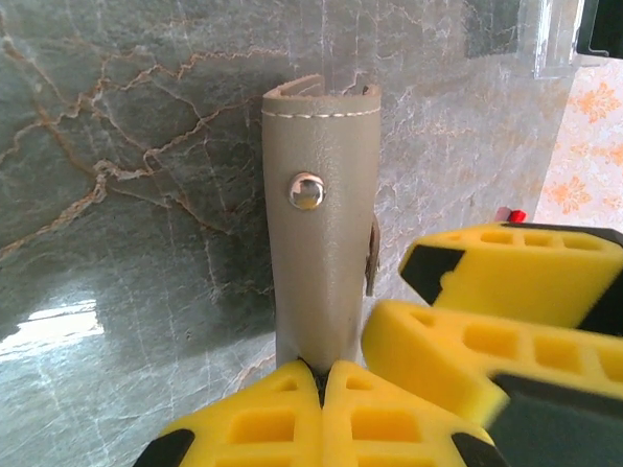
The distance between the lens and the card holder seen at x=321, y=242 is 8.3 centimetres.
From the lens, point x=430, y=49 is about 20.5 centimetres away.
Comparing point x=95, y=457 with point x=294, y=98, the nearer to the camera is point x=294, y=98.
Of the pair point x=255, y=286 and point x=465, y=429, the one farther out is point x=255, y=286.
